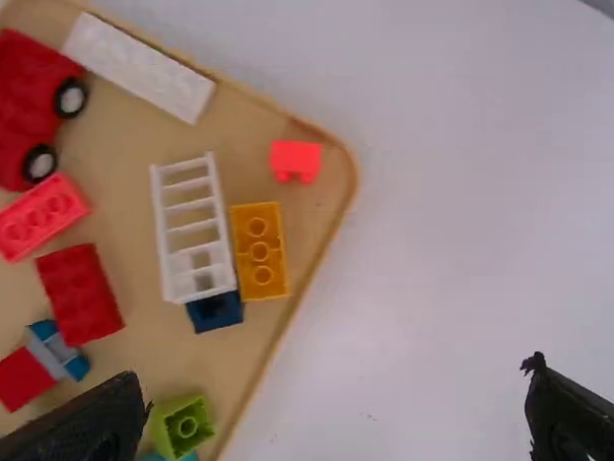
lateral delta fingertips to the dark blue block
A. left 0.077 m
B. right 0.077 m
A

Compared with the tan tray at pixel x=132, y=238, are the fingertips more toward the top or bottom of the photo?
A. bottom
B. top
A

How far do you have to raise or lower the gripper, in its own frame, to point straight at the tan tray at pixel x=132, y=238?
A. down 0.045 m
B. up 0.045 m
A

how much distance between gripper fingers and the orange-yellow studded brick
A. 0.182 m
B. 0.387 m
A

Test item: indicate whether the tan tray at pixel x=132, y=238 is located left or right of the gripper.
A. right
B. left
B

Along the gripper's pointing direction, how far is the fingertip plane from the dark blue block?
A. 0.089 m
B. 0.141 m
B

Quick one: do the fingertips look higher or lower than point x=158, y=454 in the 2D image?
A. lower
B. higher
B

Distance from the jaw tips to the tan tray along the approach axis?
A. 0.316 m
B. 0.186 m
B

